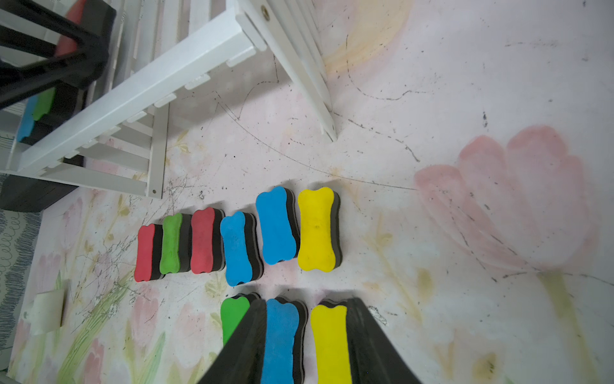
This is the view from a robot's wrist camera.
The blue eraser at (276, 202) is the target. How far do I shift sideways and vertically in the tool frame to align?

The in-plane displacement from the gripper axis to the blue eraser at (276, 202) amounts to 31 millimeters to the left and 25 millimeters down.

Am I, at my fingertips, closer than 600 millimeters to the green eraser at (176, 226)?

yep

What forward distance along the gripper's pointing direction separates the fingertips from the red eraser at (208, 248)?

132 millimeters from the fingertips.

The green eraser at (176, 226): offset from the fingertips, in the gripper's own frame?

Shift 169 millimeters to the left, 79 millimeters down and 166 millimeters forward.

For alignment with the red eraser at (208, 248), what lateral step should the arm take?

About 114 millimeters to the left.

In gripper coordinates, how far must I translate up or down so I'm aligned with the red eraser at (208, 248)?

The up/down move of the end effector in its own frame that lines it up with the red eraser at (208, 248) is 84 millimeters down.

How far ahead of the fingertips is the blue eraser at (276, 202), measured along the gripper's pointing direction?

Still 132 millimeters.

